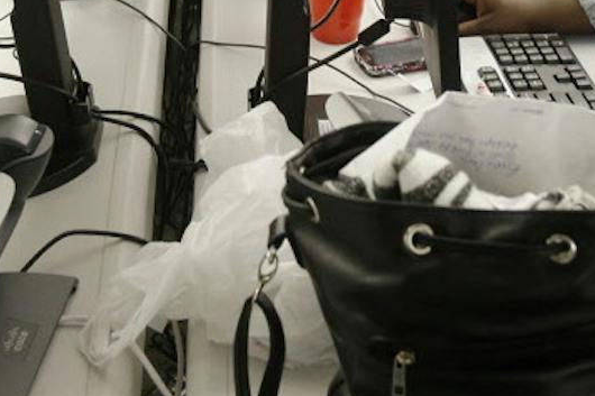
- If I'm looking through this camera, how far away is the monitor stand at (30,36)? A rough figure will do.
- 76 in
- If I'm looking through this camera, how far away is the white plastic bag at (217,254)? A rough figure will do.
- 67 in
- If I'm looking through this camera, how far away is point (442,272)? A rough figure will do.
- 55 in
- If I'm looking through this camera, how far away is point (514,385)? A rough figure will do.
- 55 in
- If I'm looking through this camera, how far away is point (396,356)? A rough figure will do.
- 56 in
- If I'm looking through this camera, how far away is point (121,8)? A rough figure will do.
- 91 in
